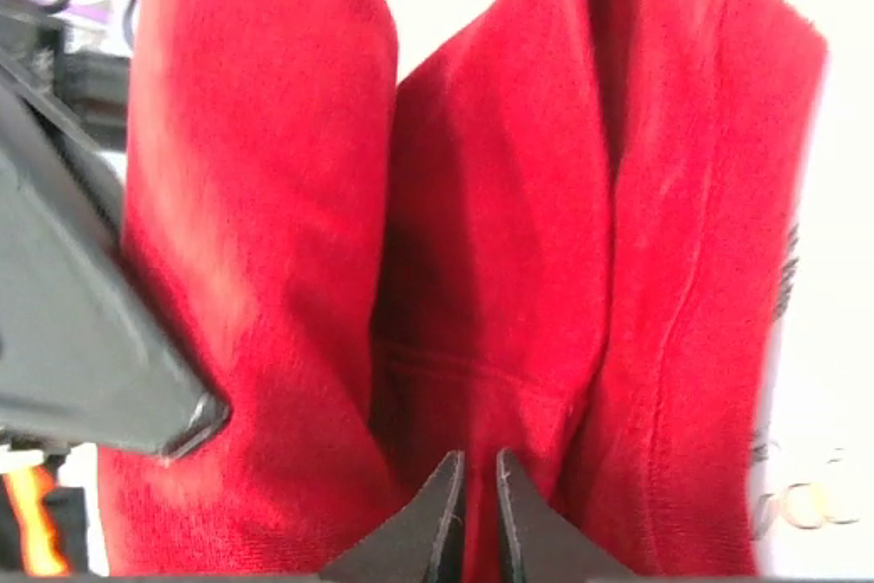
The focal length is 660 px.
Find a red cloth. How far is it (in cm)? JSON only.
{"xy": [583, 187], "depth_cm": 13.7}
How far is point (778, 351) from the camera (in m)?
0.122
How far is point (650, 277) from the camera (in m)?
0.131
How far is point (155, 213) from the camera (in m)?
0.104
